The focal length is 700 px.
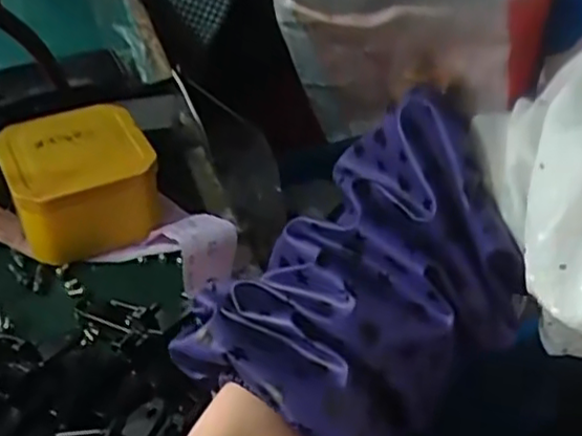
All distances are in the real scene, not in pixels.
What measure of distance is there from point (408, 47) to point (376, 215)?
741 millimetres

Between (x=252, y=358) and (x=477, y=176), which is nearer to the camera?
(x=252, y=358)

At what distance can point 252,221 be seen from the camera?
86.3cm

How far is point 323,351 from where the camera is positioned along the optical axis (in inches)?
10.46

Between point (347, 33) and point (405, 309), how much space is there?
0.792 meters

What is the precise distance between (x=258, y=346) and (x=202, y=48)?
0.945m

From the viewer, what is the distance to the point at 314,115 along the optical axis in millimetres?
1241

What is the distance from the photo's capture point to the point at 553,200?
0.257 meters

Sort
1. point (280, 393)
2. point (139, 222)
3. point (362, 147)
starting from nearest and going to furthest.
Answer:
point (280, 393)
point (362, 147)
point (139, 222)

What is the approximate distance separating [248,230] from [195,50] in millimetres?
423

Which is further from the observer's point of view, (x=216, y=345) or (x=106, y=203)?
(x=106, y=203)

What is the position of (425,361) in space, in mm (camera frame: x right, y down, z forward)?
(55, 58, 283)

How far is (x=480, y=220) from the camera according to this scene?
27.8cm

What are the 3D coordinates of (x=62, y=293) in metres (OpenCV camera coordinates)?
(-0.158, 0.053, 0.488)

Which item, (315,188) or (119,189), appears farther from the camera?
(315,188)

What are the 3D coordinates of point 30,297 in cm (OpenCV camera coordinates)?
(-17.9, 5.5, 48.5)

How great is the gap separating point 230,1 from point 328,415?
0.954 meters

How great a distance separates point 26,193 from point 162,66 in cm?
33.4

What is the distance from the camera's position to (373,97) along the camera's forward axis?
1127mm

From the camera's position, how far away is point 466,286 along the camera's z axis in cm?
29.4

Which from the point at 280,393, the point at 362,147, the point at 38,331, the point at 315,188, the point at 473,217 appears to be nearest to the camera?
the point at 280,393

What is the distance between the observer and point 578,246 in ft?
0.853

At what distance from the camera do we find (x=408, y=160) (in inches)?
11.83
